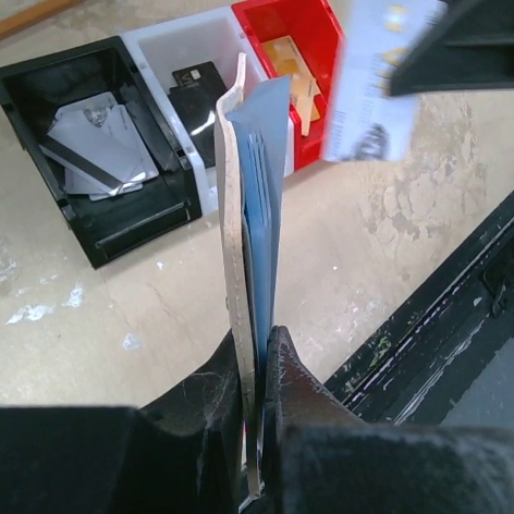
the black bin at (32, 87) left/right of gripper	left
the black bin observed depth	0.379 meters
